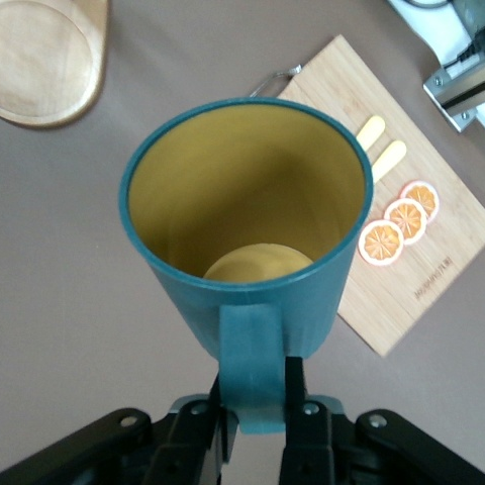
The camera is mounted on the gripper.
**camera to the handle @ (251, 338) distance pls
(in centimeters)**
~11.3 centimeters.

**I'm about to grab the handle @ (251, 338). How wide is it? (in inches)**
~0.7 inches.

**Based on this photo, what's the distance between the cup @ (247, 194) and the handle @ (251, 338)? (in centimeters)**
~9.0 centimeters.

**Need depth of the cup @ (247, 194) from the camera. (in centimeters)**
~18.6 centimeters.

